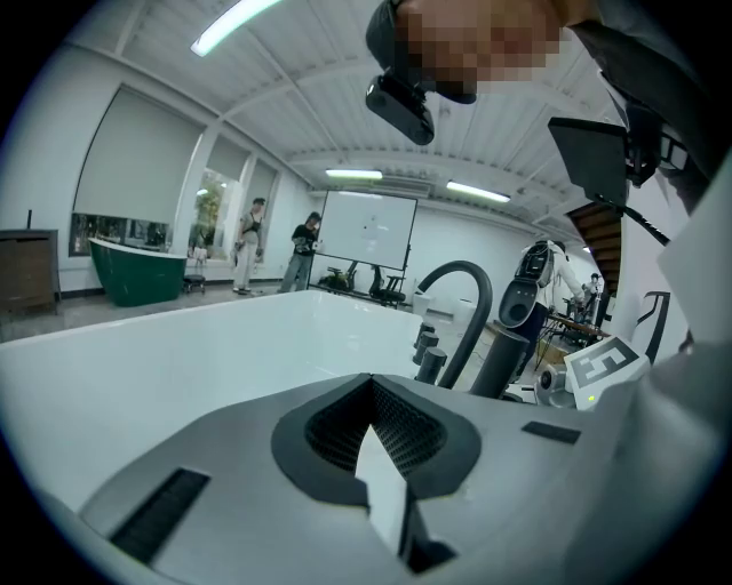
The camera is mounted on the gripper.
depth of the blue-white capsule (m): can't see any blue-white capsule
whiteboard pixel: (367, 235)
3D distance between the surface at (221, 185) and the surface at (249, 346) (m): 3.27
